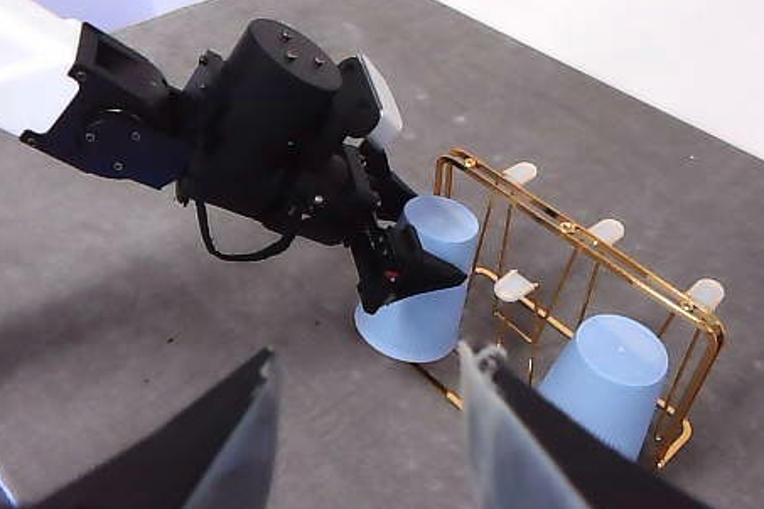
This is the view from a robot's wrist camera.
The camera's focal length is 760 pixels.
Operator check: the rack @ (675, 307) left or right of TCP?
right
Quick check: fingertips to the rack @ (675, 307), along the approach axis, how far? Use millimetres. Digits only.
303
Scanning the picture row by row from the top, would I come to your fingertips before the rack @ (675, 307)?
no
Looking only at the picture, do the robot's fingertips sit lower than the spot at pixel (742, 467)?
no
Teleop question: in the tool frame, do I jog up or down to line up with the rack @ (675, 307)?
down
